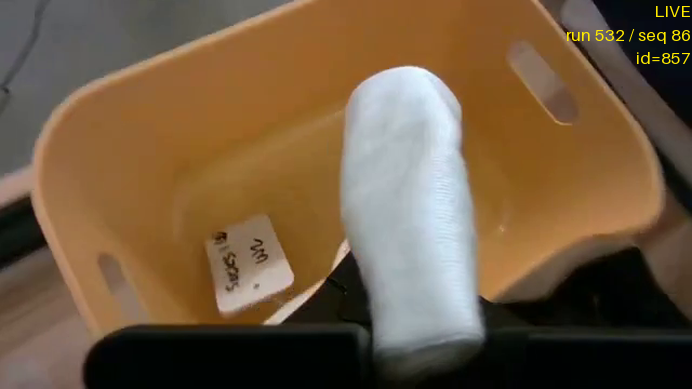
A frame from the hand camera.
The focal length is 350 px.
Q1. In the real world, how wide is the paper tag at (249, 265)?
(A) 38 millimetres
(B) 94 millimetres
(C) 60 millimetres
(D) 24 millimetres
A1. A

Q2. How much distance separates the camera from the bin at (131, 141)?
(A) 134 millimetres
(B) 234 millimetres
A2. A

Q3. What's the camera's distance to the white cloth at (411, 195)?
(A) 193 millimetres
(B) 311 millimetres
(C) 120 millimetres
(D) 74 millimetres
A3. D

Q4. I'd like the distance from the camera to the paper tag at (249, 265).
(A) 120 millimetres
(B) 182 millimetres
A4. B

